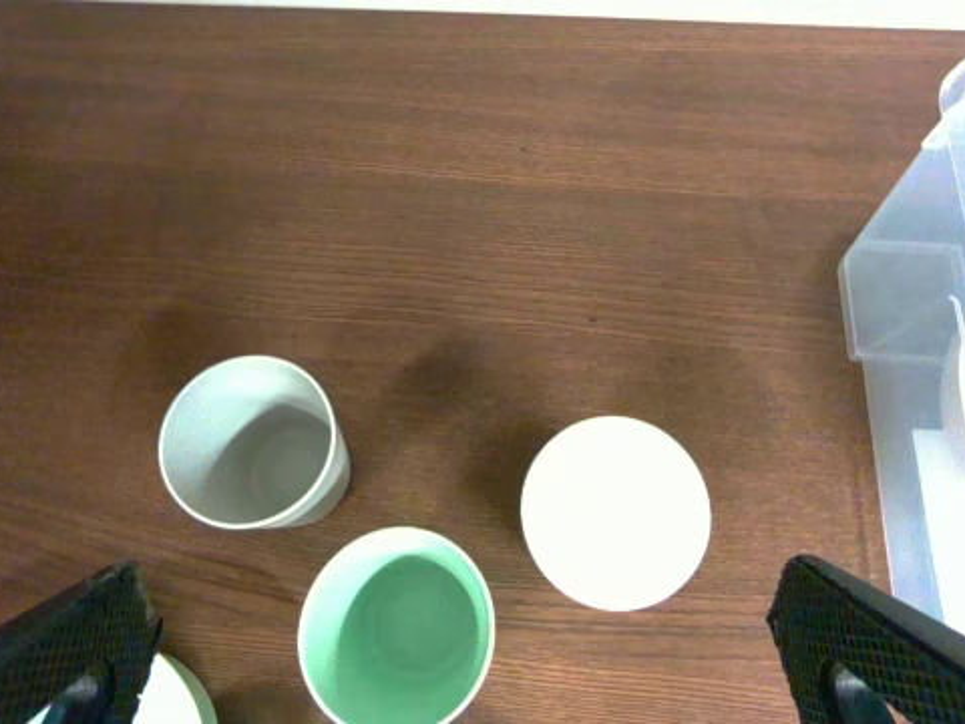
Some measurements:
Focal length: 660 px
Which way is the mint green cup at (399, 612) from the gripper, left or right?
Answer: left
How far should you strafe to line up with the white cup at (256, 469)?
Answer: 119 millimetres left
Which way in the onboard image, up or down, gets the tool pointing at the mint green cup at (399, 612)?
Answer: down
Along the approach direction, how far must the gripper still advance to reach the mint green cup at (399, 612)?
Answer: about 171 millimetres
